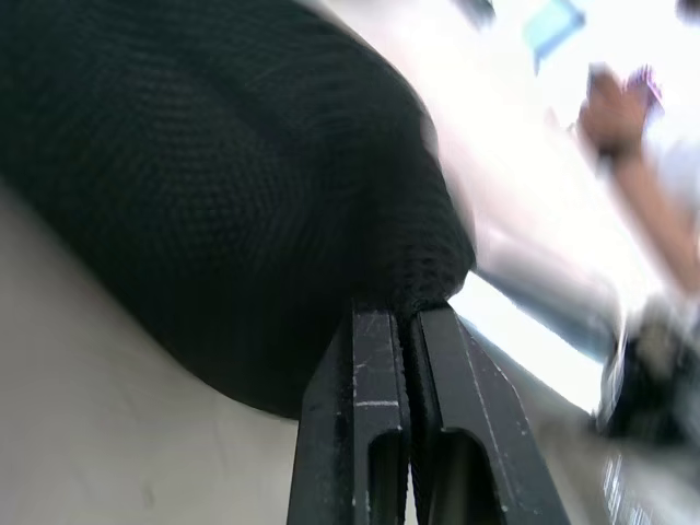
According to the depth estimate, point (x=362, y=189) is 4 in from the camera.
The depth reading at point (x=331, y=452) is 2 in.
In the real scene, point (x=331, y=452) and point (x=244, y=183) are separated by 2 in, point to point.
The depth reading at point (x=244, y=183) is 4 in.
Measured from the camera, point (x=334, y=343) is 3 in away.
